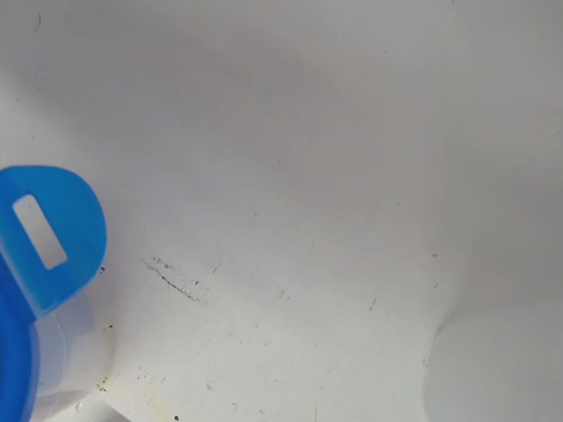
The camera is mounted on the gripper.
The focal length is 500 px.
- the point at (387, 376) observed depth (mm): 264
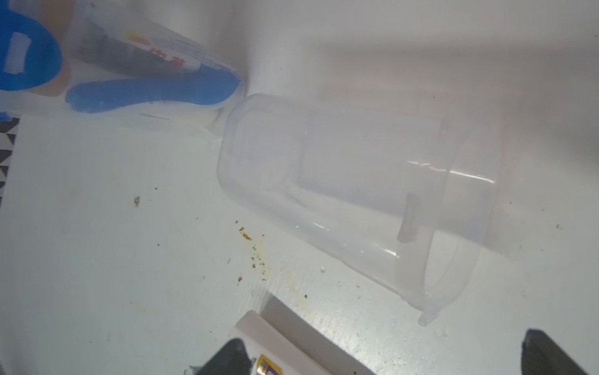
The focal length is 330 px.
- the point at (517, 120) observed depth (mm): 157
